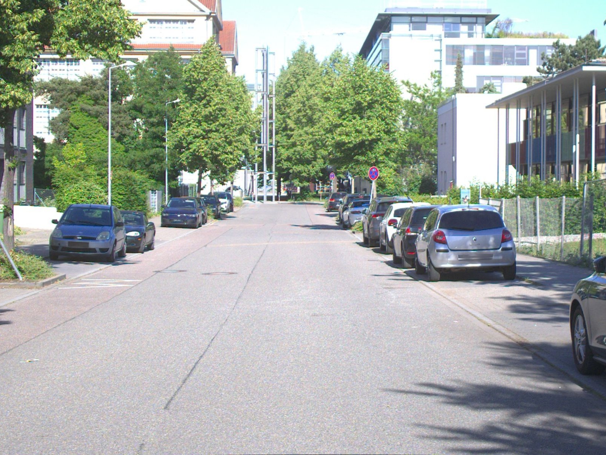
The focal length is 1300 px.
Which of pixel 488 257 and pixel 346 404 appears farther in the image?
pixel 488 257

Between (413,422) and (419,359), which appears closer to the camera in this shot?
(413,422)

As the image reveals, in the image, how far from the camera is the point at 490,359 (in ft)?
42.8

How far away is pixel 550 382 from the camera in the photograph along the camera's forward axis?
37.7ft

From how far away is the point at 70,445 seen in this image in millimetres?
8351

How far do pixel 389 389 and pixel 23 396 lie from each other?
302cm

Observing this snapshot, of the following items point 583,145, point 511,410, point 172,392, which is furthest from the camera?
point 583,145

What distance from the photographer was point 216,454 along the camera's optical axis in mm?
8081

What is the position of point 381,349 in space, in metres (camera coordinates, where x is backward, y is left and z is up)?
(-13.89, -0.84, -1.30)

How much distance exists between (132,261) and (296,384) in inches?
916

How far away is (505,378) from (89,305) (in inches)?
393

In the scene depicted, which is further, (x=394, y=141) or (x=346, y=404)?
(x=394, y=141)

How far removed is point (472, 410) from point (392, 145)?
156 feet

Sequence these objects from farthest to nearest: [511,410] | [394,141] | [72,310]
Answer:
[394,141] > [72,310] > [511,410]

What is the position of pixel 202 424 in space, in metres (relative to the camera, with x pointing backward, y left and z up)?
(-9.14, 0.71, -1.38)

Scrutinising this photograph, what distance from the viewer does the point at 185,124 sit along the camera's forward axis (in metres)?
74.2

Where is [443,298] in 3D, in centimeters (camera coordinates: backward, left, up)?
(-2124, -231, -116)

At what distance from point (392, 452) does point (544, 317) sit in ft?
31.8

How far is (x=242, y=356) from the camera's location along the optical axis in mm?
13230

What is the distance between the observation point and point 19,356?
44.1 feet

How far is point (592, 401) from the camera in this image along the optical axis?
1044 cm

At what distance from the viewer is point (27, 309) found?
19.6m

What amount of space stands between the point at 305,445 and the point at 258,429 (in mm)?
601
